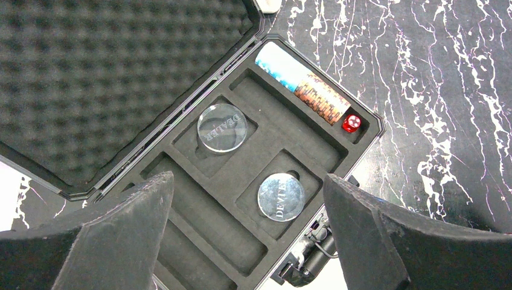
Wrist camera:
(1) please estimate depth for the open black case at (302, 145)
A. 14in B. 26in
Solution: A
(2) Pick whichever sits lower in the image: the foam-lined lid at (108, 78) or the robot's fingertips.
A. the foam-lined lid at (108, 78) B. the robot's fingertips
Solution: B
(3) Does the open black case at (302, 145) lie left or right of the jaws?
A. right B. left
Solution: A
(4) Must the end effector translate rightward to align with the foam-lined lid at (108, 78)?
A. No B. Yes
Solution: A
